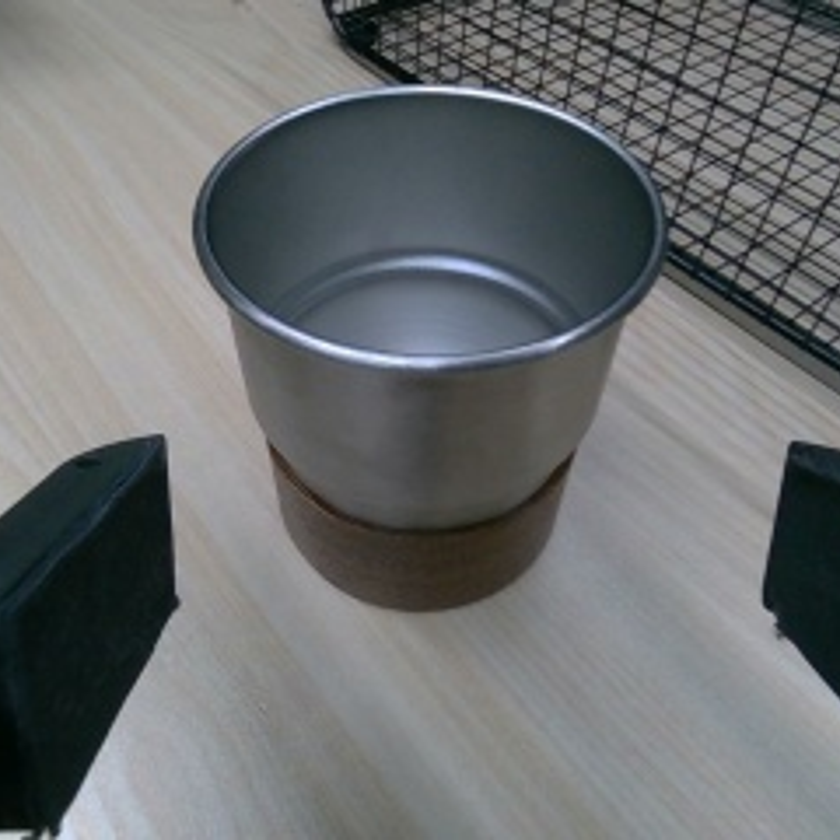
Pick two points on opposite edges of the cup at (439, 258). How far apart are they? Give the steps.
True span ≈ 10.4 cm
Opposite edges: (385, 88), (534, 554)
Span in pixels = √((534 − 385)² + (554 − 88)²) = 489 px
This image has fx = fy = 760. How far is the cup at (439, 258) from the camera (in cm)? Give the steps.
Depth = focal length × true span ÷ span in pixels = 760 × 10.4 ÷ 489 = 16.2 cm
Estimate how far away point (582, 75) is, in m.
0.328
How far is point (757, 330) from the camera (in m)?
0.227
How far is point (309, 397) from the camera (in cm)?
11.9
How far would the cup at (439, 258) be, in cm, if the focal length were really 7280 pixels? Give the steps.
Depth = focal length × true span ÷ span in pixels = 7280 × 10.4 ÷ 489 = 154.8 cm
